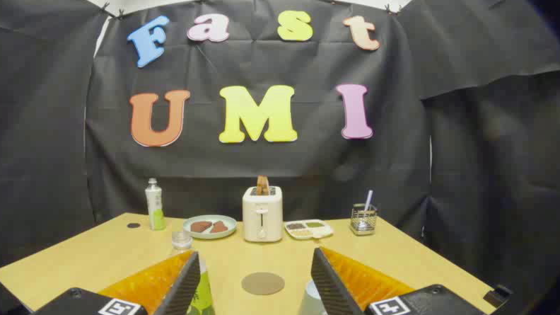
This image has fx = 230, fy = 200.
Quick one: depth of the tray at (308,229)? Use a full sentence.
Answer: The estimated depth of the tray at (308,229) from the camera is 0.732 m.
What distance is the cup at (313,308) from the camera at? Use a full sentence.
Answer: Judging by eye, the cup at (313,308) is 0.256 m from the camera.
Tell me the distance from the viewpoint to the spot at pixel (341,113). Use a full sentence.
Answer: From where the picture was taken, the spot at pixel (341,113) is about 1.001 m away.
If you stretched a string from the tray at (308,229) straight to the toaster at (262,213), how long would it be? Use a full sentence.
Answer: The distance of the tray at (308,229) from the toaster at (262,213) is about 0.199 m.
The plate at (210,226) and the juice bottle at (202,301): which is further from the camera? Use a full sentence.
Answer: Measured from the camera, the farther of the plate at (210,226) and the juice bottle at (202,301) is the plate.
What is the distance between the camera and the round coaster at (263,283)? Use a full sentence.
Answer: The round coaster at (263,283) appears at a camera distance of 0.403 m.
